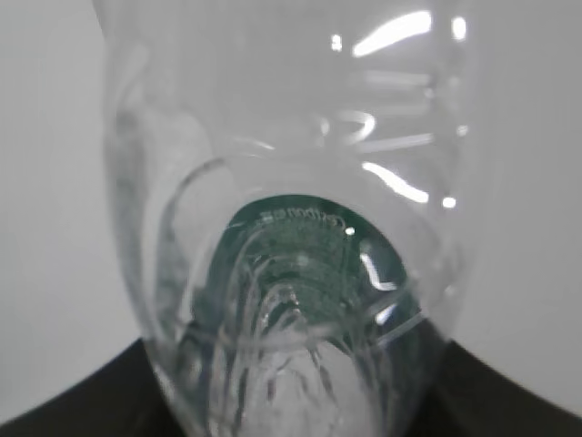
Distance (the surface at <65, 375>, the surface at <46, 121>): 7 inches
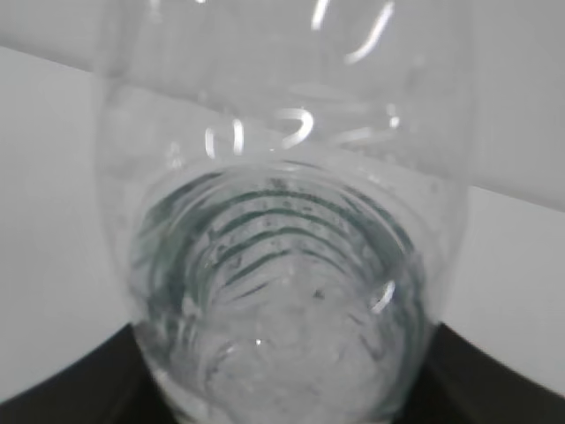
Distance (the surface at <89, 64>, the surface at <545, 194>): 20 inches
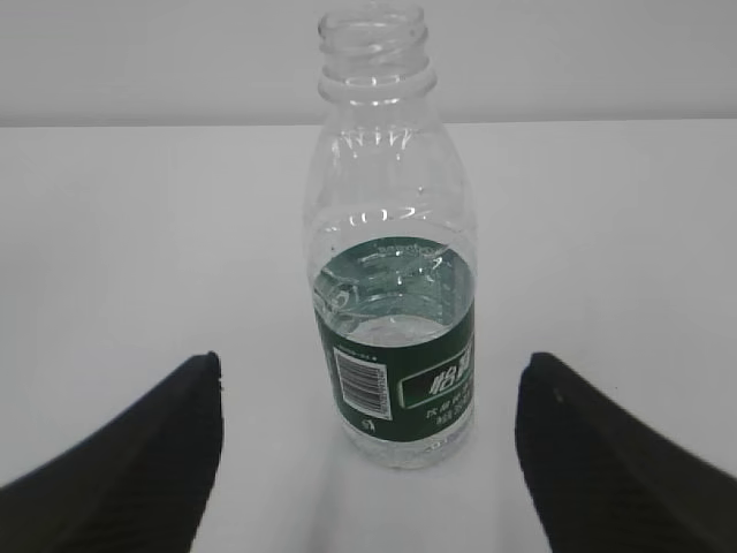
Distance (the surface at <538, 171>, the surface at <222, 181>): 10 inches
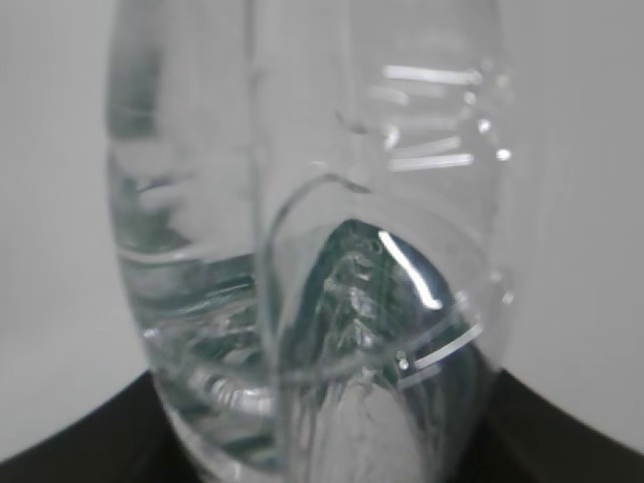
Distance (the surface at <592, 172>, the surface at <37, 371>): 13 inches
